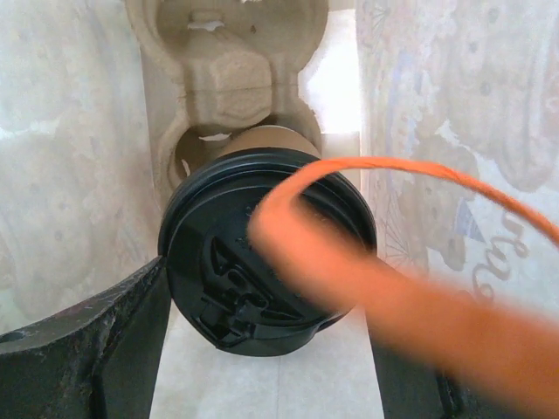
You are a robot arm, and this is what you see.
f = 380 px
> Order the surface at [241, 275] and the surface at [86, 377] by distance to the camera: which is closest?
surface at [86, 377]
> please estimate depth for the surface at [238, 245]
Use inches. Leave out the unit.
5.2
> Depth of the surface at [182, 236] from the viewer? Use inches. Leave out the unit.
5.1
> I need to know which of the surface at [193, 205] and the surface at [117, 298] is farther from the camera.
surface at [193, 205]
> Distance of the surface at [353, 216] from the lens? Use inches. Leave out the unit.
5.4
